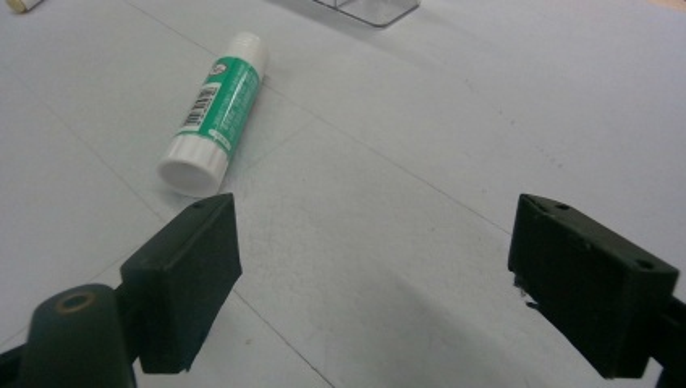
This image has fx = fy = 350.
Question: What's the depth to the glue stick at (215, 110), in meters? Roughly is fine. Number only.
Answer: 0.15

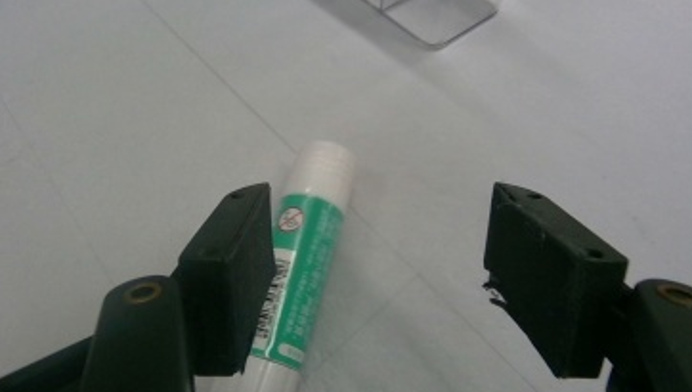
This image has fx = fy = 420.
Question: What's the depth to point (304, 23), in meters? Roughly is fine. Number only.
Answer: 0.24

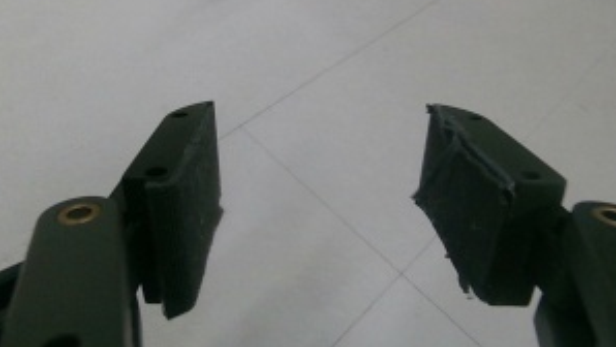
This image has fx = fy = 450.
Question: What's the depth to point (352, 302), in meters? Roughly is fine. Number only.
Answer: 0.16

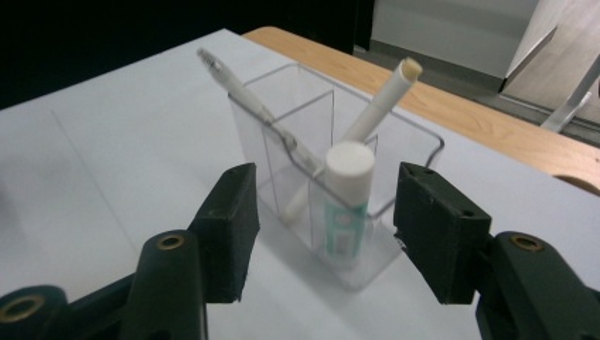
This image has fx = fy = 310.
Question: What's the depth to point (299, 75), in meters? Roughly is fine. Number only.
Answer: 0.23

